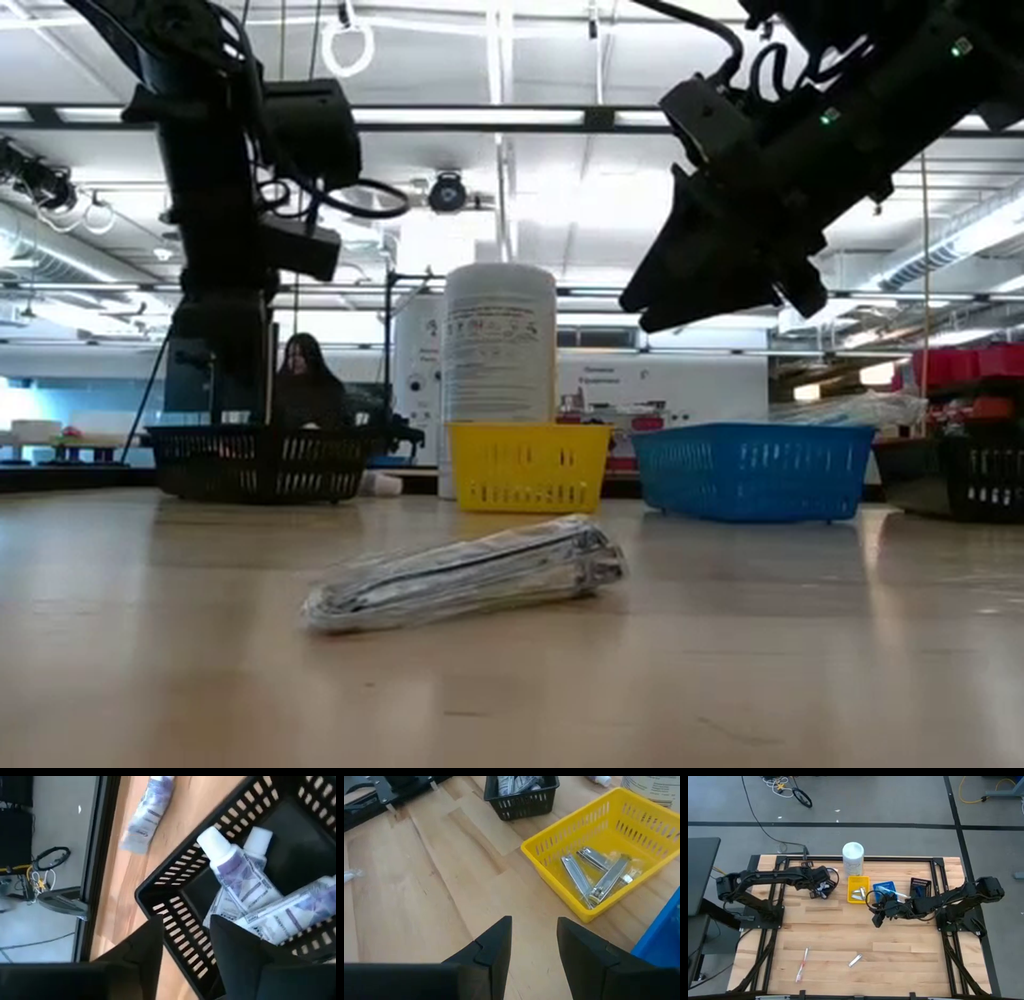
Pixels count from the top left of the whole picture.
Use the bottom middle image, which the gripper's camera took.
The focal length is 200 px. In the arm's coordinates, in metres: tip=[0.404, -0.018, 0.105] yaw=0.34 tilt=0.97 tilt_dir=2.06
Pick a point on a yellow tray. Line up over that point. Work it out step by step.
Yellow tray: at (670, 835)
Where the gripper would land: (554, 971)
Gap right in the picture ≈ 0.143 m
Gap up in the picture ≈ 0.129 m
Picture right, in the arm's axes = (cos(yaw), sin(yaw)) = (cos(0.34), sin(0.34)) = (0.943, 0.333)
Picture up, in the arm's axes = (-sin(yaw), cos(yaw)) = (-0.333, 0.943)
Move = gap right · picture right + gap up · picture up = 0.143 · (0.943, 0.333) + 0.129 · (-0.333, 0.943) = (0.092, 0.169) m
New position = tip + move = (0.404, -0.018) + (0.092, 0.169) = (0.496, 0.151) m
Length of the move = √(0.092² + 0.169²) = 0.192 m
Already lined up (within 0.02 m)? 0.192 ≥ 0.02, so no
